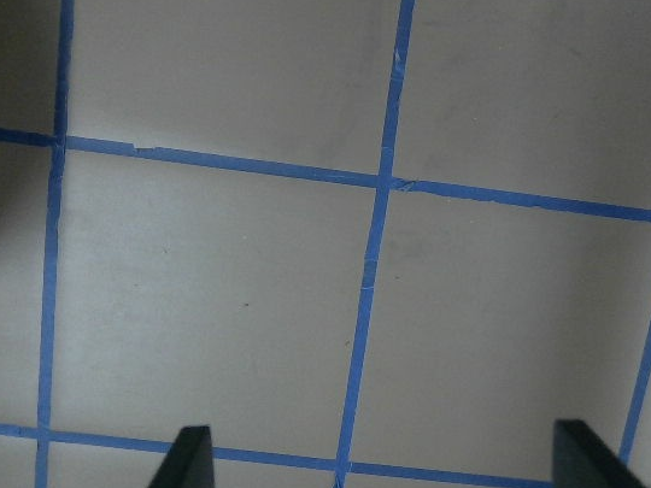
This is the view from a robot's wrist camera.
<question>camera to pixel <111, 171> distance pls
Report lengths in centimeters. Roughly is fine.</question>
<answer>42 cm</answer>
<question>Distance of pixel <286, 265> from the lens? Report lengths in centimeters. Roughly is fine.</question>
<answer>44 cm</answer>
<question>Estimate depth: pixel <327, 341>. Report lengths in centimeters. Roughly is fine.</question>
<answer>45 cm</answer>
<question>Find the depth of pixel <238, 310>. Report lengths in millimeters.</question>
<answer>447 mm</answer>
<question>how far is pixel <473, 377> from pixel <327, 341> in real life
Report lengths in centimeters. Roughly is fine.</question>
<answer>12 cm</answer>
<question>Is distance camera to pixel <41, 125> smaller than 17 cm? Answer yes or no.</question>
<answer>no</answer>
